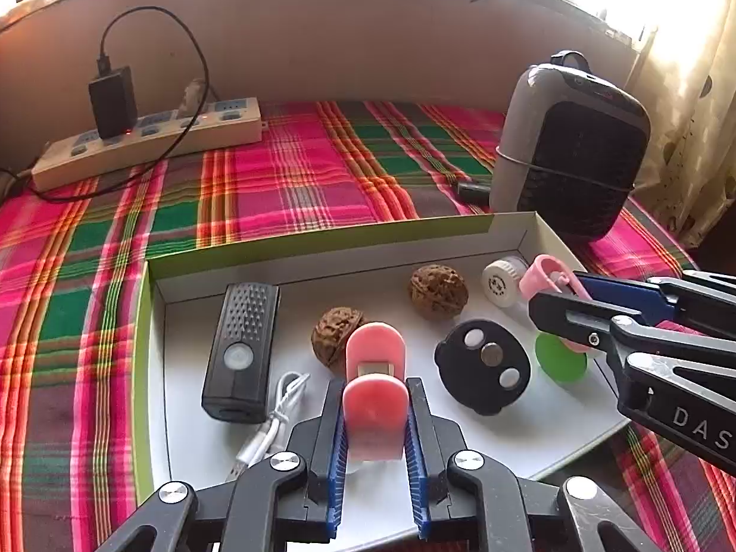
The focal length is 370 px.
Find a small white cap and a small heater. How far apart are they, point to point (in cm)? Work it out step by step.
Small white cap: at (501, 277), depth: about 20.1 cm
Small heater: at (574, 143), depth: about 20.4 cm
Difference in the image plane: about 11.0 cm
Depth difference = 20.4 - 20.1 = 0.3 cm
Straight-line distance = sqrt(difference in the image plane^2 + depth difference^2) = sqrt(11.0^2 + 0.3^2) = 11.0 cm
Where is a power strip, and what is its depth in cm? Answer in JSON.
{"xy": [226, 124], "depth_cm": 29.7}
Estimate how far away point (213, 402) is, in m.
0.131
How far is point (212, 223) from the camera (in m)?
0.234
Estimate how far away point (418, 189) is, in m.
0.289
